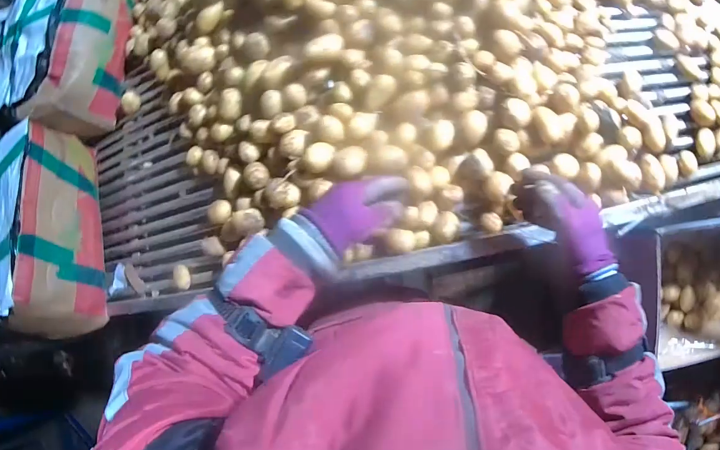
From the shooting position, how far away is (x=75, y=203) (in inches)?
24.69

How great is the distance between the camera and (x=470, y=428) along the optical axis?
0.192m

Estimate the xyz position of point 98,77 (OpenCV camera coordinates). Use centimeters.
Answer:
(-57.2, -31.1, 64.4)

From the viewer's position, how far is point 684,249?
605 millimetres

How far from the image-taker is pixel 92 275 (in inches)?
25.62

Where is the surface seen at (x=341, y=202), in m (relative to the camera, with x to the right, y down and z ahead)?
(-0.021, -0.025, 0.420)

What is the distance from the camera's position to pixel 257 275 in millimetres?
363

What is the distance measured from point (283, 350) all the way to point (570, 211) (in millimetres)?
333

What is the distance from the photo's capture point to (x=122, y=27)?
68.3cm

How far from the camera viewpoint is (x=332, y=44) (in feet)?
1.665

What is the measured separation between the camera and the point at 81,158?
66.8 centimetres

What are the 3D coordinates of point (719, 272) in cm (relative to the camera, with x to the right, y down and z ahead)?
(77.3, 11.0, 55.5)

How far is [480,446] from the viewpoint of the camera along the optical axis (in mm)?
178

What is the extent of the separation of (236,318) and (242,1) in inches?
22.55
